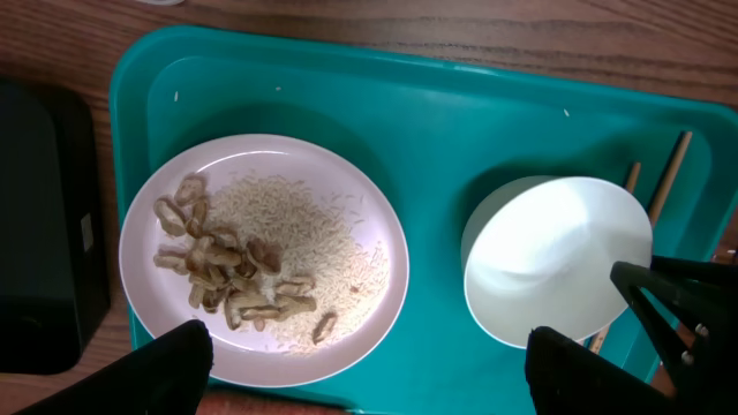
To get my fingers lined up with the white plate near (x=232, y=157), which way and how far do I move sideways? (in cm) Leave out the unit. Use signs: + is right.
-8.6
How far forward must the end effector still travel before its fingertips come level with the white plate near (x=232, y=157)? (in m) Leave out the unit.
0.153
